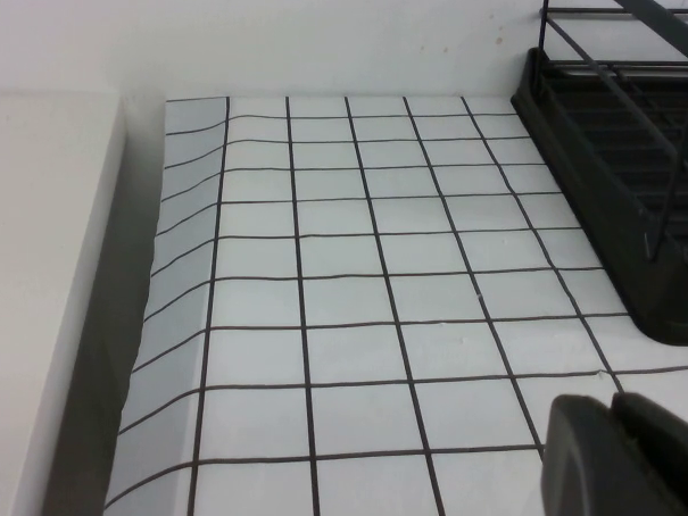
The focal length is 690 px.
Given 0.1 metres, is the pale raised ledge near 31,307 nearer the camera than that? no
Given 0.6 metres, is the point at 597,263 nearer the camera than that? yes
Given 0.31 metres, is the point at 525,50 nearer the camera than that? no
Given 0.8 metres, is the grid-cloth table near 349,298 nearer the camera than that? yes
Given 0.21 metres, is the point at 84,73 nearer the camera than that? no
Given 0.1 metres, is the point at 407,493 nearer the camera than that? no
